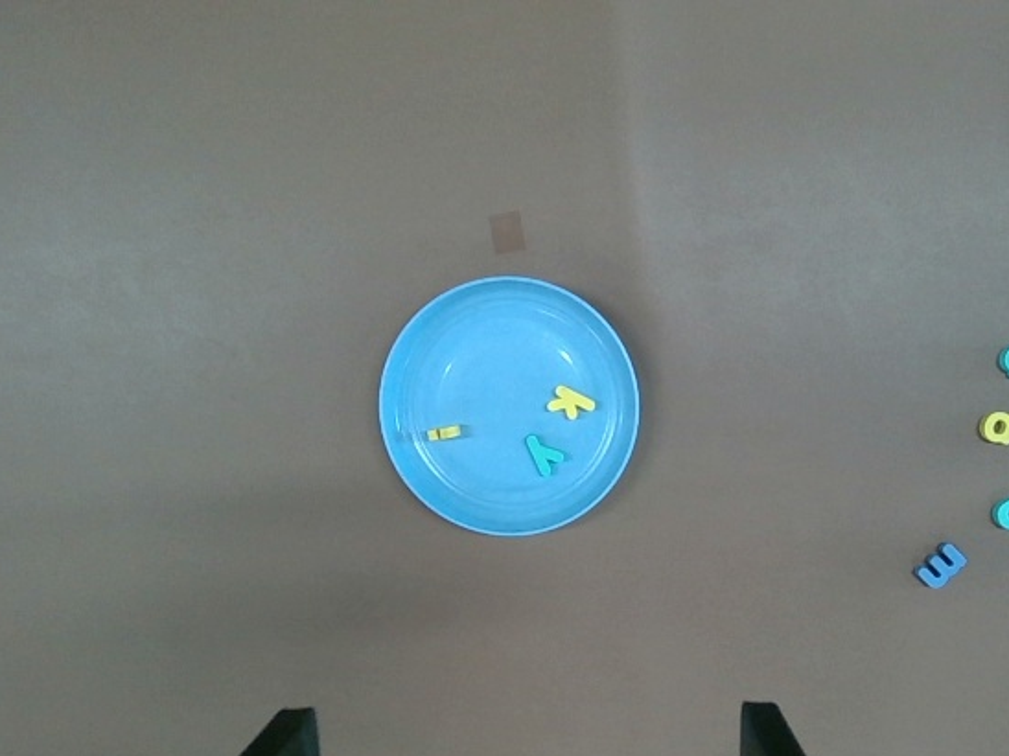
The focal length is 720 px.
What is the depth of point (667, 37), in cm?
52.8
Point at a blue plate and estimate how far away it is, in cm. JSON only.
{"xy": [509, 455], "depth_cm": 56.5}
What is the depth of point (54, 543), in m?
0.576
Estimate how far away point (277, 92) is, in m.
0.531
